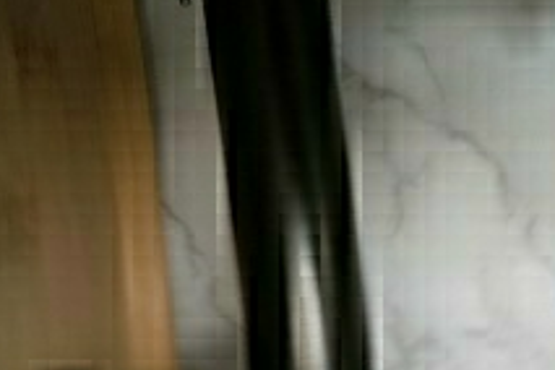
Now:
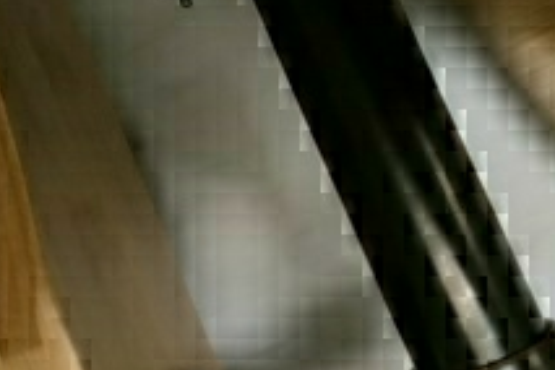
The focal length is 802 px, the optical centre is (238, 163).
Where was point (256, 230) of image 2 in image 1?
[484, 213]
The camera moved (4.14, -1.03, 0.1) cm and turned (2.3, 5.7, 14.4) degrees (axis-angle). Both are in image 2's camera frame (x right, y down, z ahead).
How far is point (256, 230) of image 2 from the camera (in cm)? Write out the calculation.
In image 1: (484, 213)
Lens distortion: small
Without the rotation = (484, 213) rotated by (-2.3, -5.7, -14.4) degrees = (409, 192)
Parallax in x = 409 - 256 = 153 px
Pixels from centre = 409 - 238 = 171 px
Depth = (focal length * move right - pixels from centre * move ahead) / parallax = (802 * 4.14 - 171 * 0.1) / 153 = (3320.28 - 17.1) / 153 = 3303.18 / 153 = 21.6 cm
